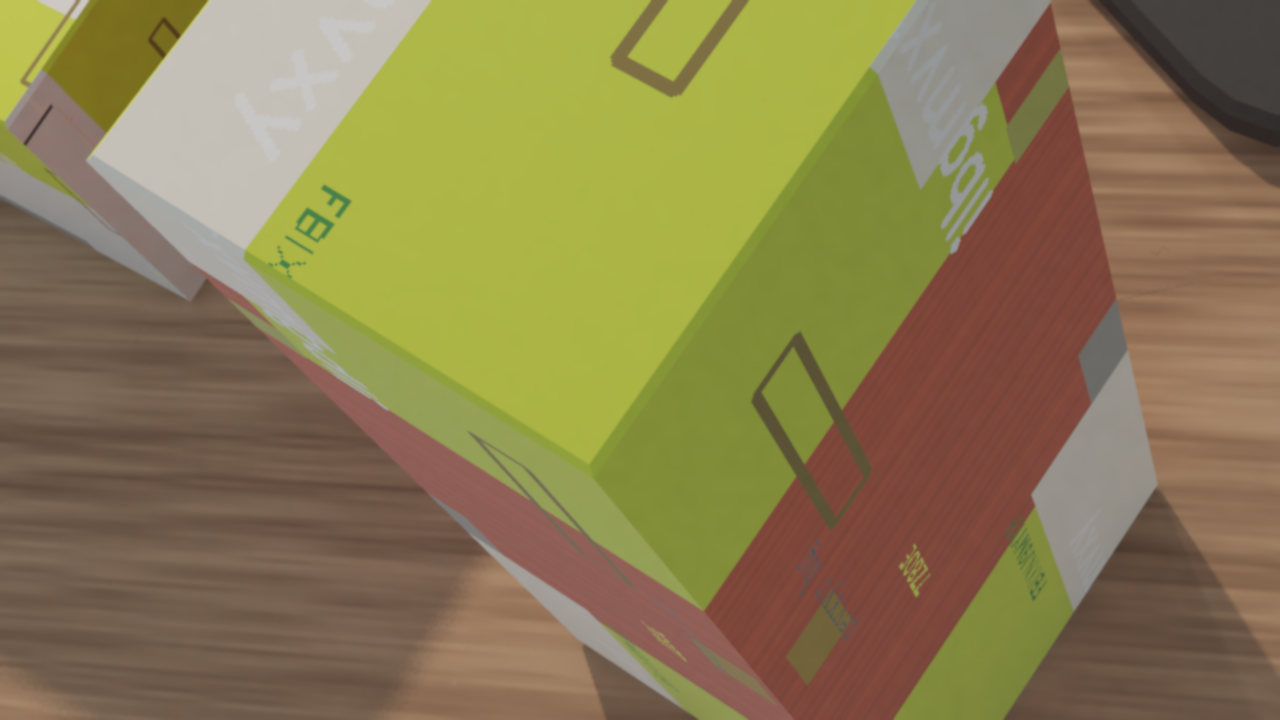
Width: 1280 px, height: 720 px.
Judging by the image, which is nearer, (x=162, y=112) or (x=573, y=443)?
(x=573, y=443)

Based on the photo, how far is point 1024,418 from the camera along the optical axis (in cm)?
33.0

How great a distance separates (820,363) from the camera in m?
0.26

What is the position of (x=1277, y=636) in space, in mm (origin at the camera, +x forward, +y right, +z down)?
(393, 99, 43)

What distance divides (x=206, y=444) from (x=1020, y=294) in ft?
0.65

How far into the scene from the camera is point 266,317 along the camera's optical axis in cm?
28.3

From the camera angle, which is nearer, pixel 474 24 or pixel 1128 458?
pixel 474 24

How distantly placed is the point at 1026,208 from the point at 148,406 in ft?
0.72

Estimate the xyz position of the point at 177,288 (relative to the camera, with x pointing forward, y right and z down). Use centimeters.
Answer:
(46.1, -8.5, -1.3)

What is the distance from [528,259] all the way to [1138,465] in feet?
0.58

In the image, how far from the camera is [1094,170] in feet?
1.41

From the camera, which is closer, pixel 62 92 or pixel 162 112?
pixel 162 112

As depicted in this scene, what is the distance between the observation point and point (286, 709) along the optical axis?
1.417 ft

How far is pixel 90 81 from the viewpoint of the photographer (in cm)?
41.6

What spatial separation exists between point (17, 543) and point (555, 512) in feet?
0.69

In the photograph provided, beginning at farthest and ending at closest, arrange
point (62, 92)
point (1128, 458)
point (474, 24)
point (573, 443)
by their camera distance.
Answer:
point (62, 92)
point (1128, 458)
point (474, 24)
point (573, 443)

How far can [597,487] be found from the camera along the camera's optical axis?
0.23 meters

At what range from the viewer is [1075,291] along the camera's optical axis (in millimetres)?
322

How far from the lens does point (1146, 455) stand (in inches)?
15.41

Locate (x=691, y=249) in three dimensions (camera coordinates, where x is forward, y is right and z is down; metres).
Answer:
(0.236, 0.005, -0.010)

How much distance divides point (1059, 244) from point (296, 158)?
102 mm

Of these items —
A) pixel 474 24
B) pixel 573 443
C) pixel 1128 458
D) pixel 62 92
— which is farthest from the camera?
pixel 62 92
